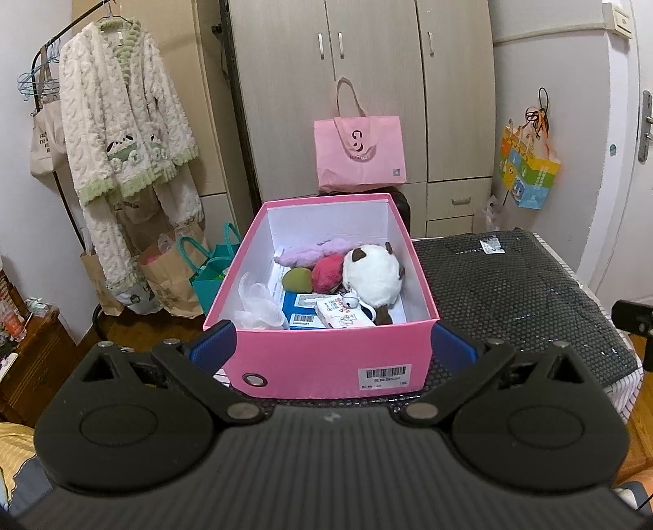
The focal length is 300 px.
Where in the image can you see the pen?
I'd need a view that shows the pen, and this one doesn't.

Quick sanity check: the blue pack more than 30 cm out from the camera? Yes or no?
Yes

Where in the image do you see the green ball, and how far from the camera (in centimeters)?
<296, 279>, 42.6 cm

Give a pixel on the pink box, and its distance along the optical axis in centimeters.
<326, 354>, 24.9 cm

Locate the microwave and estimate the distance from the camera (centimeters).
There isn't a microwave in this view.

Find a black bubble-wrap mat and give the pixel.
<509, 294>

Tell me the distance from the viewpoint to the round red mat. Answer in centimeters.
I can't find the round red mat in this picture.

